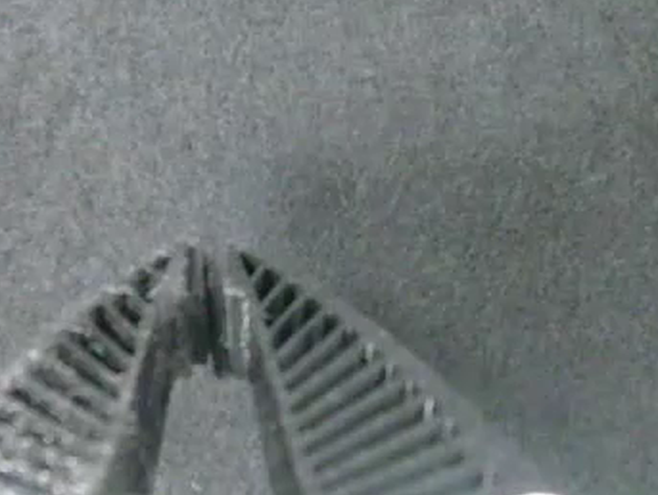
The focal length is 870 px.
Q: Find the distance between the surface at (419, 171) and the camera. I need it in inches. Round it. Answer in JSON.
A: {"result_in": 6}
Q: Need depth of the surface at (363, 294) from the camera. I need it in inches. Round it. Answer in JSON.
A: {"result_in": 6}
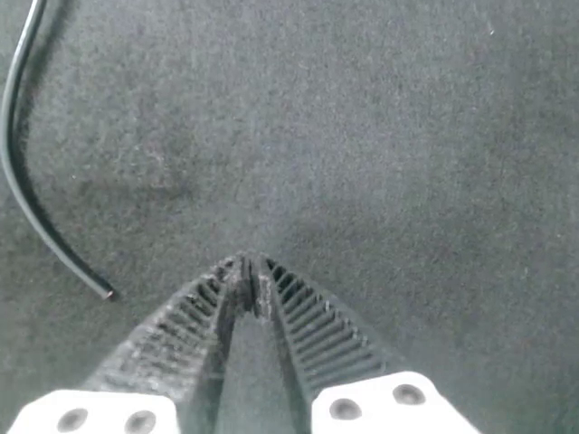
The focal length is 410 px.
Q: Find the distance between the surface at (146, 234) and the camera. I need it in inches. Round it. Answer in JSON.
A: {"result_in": 6}
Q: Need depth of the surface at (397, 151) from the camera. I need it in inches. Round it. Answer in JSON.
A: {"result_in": 6}
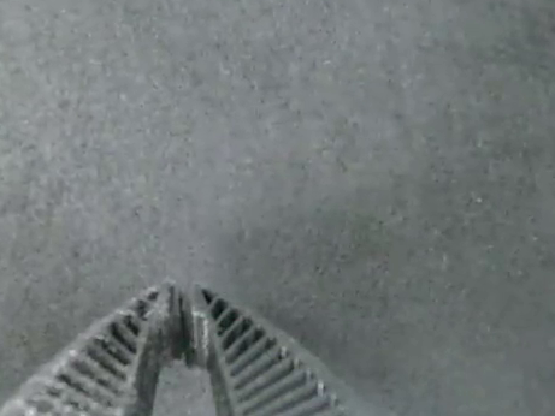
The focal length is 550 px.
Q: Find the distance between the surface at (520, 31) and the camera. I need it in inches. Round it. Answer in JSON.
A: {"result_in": 6}
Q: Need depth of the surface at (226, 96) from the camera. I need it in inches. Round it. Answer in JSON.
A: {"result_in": 6}
